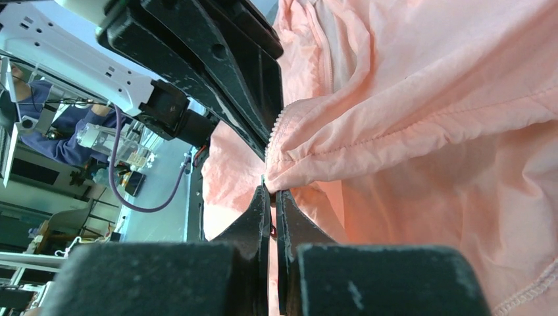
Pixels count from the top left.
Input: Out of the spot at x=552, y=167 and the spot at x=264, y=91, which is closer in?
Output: It's the spot at x=552, y=167.
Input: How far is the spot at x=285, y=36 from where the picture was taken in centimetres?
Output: I'd estimate 47.9 cm.
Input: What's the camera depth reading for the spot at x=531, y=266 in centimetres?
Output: Looks like 13.5 cm.
